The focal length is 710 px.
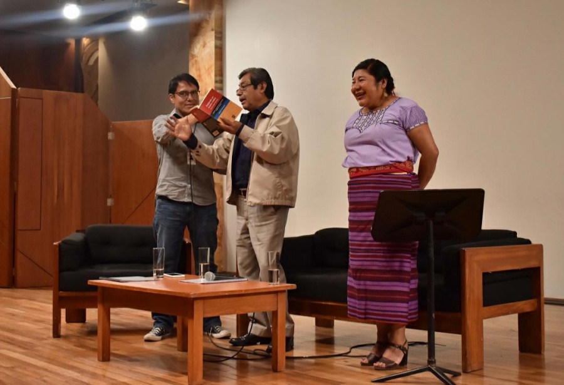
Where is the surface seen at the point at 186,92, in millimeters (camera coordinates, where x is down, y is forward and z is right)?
(-634, 4523, -605)

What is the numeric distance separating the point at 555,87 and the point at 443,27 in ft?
4.12

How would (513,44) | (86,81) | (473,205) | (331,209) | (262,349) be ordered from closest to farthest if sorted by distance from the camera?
(473,205), (262,349), (513,44), (331,209), (86,81)

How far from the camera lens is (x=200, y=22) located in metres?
9.20

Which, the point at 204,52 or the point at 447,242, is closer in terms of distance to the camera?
the point at 447,242

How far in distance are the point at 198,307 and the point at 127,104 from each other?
29.3 feet

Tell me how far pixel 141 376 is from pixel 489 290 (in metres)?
1.75

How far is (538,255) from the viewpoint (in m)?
3.94

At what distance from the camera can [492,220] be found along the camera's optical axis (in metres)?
6.35

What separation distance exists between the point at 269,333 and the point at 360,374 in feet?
2.88

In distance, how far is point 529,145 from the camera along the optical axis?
609 cm

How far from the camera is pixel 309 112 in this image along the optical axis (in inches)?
312

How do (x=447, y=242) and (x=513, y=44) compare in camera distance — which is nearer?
(x=447, y=242)

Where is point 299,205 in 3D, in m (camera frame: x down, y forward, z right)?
(0.14, 8.05, 0.19)

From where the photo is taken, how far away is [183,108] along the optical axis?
4.53m

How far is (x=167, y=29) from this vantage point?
1079cm

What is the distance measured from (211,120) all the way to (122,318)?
80.3 inches

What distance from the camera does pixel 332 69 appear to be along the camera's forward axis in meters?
7.71

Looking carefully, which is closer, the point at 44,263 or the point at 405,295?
the point at 405,295

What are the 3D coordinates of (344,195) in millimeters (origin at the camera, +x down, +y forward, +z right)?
(33, 7574, 661)

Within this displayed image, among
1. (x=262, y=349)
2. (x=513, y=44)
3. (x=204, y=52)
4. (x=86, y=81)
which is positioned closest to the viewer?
(x=262, y=349)

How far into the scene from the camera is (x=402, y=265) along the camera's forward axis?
340cm

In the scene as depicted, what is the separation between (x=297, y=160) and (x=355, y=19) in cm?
389
